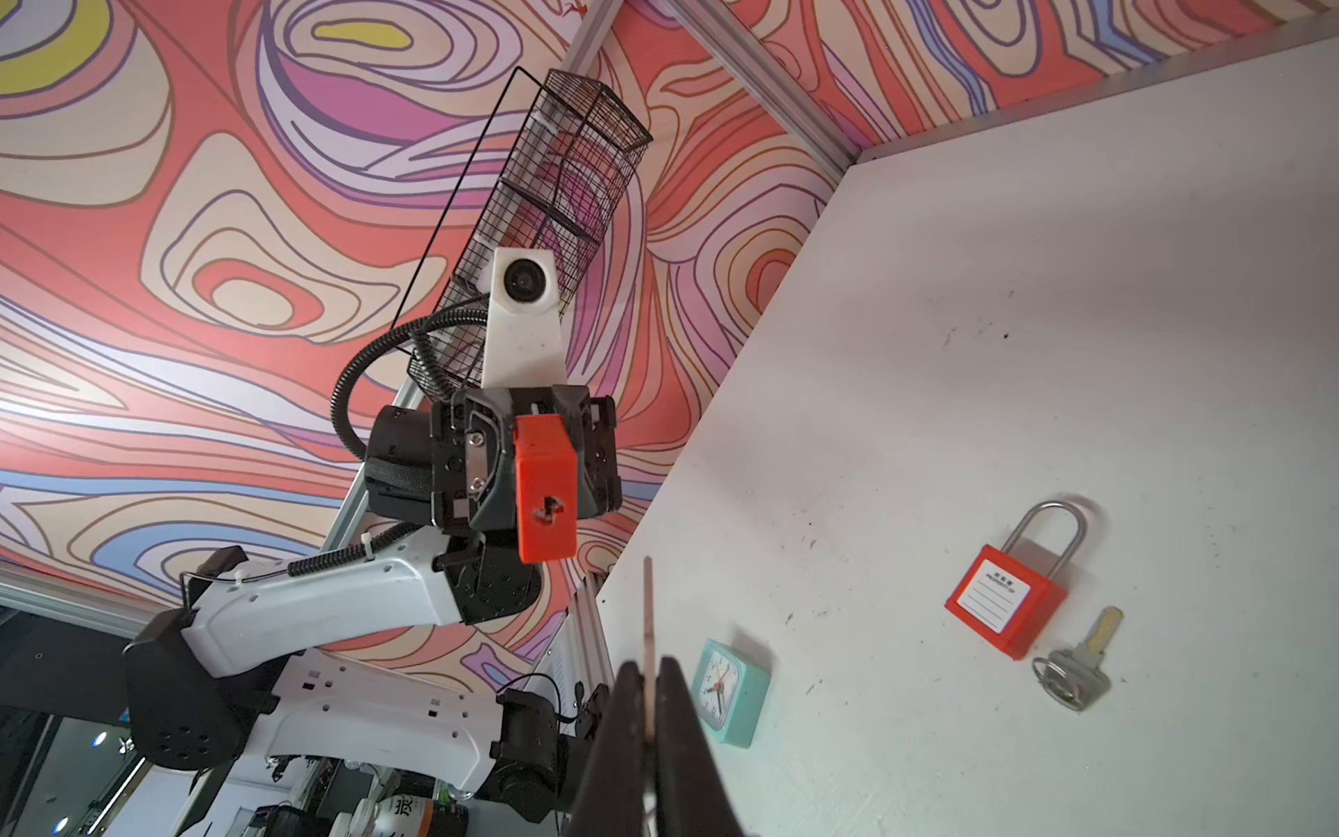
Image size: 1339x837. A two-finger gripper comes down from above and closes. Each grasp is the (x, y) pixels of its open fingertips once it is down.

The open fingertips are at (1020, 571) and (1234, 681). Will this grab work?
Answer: No

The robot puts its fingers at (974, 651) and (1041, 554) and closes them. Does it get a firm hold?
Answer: Yes

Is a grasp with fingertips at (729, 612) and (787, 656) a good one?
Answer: No

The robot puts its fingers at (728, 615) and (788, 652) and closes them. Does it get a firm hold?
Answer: No

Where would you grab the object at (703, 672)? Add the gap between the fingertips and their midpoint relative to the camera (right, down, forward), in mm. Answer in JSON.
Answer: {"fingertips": [[713, 736], [732, 626]], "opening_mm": 87, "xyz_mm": [74, 228, 433]}

